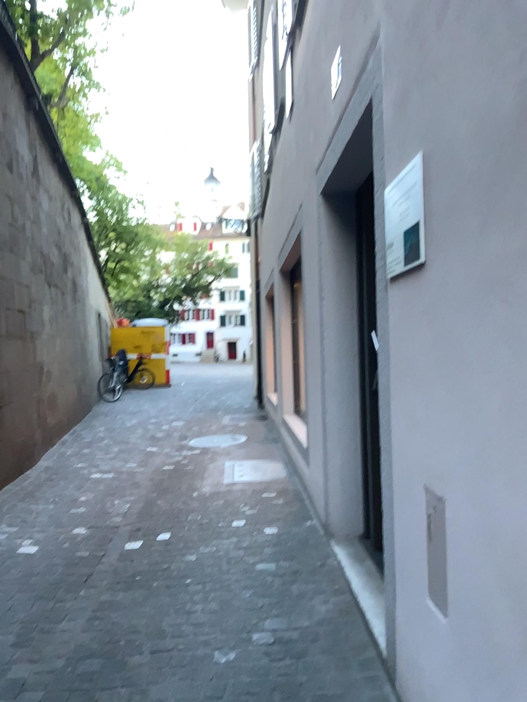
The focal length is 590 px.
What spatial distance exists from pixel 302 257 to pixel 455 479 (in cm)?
290

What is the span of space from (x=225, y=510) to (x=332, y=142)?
9.37 ft

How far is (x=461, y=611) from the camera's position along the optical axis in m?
1.33

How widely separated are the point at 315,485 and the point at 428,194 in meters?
2.82

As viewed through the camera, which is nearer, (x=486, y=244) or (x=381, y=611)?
(x=486, y=244)

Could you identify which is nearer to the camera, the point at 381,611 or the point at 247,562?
the point at 381,611

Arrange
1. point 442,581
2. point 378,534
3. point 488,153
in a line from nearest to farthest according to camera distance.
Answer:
1. point 488,153
2. point 442,581
3. point 378,534

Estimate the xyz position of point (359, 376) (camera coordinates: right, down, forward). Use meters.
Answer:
(0.56, 0.19, 3.41)

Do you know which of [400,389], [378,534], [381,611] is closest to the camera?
[400,389]

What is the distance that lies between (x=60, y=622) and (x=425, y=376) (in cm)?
220

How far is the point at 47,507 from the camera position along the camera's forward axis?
460cm

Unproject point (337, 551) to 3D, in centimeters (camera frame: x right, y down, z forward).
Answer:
(44, 121, 342)

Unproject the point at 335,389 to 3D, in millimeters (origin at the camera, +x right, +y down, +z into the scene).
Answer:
(440, 280, 3566)

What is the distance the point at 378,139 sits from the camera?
1.95m

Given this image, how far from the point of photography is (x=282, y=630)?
2.55 metres

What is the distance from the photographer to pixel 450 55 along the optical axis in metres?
1.33

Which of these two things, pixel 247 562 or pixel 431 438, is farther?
pixel 247 562

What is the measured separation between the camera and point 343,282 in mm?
3502

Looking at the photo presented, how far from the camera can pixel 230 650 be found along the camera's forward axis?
2.42 metres

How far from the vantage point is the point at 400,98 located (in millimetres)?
1710

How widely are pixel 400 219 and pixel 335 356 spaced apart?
1.86 meters

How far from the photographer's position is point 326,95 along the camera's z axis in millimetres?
2951

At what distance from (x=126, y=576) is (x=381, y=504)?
1.85m
